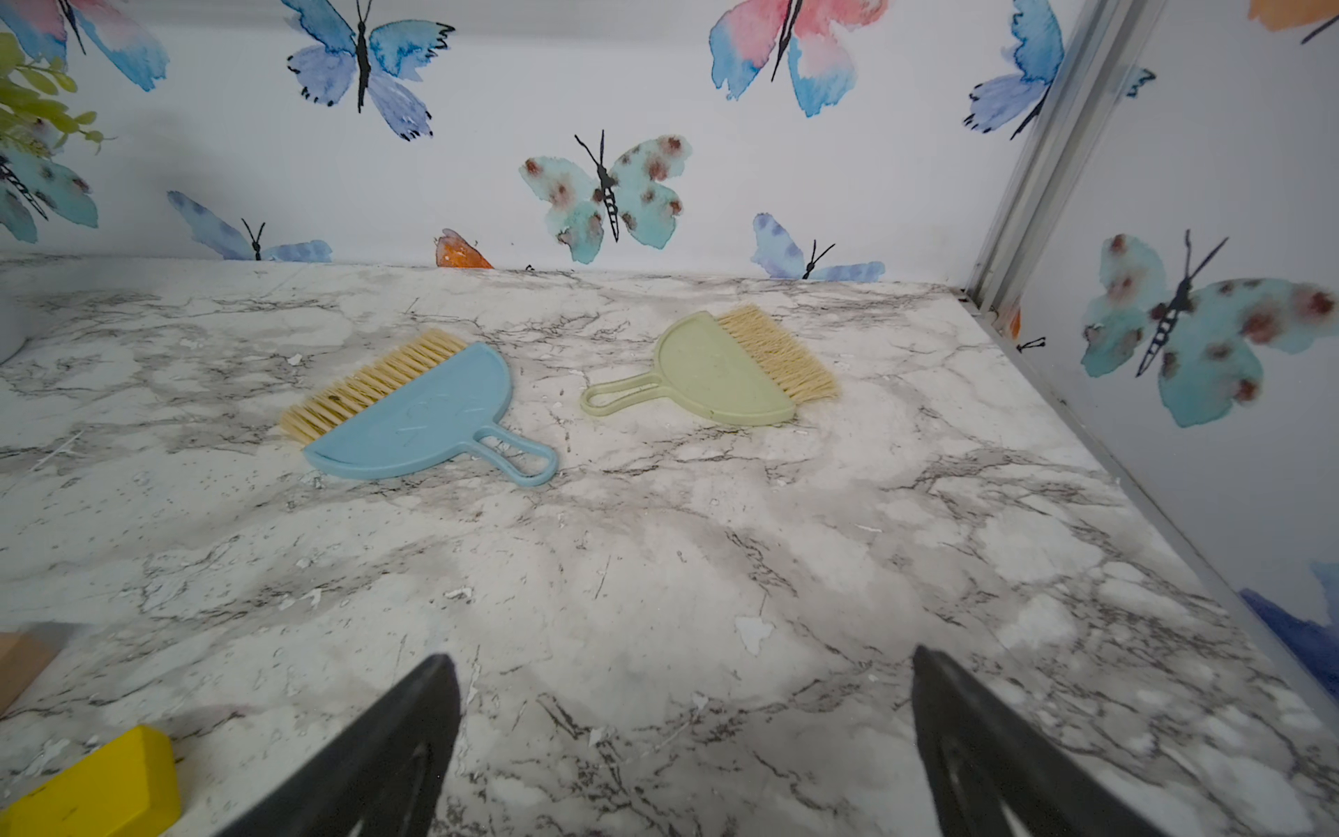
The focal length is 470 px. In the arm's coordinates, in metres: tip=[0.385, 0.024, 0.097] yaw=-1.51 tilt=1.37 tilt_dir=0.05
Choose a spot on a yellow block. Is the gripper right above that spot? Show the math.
Yellow block: at (123, 797)
Where the gripper would land: (663, 818)
Offset right in the picture ~ -0.158 m
Offset up in the picture ~ -0.001 m
Picture right, in the arm's axes = (cos(yaw), sin(yaw)) = (cos(-1.51), sin(-1.51)) = (0.061, -0.998)
Picture up, in the arm's axes = (-sin(yaw), cos(yaw)) = (0.998, 0.061)
Move = offset right * picture right + offset up * picture up = -0.158 * (0.061, -0.998) + (-0.001) * (0.998, 0.061) = (-0.011, 0.158) m
Target = tip + move = (0.385, 0.024) + (-0.011, 0.158) = (0.374, 0.182) m
Length of the move = sqrt((-0.011)**2 + 0.158**2) = 0.158 m
Lined up (within 0.02 m)? 0.158 >= 0.02, so no
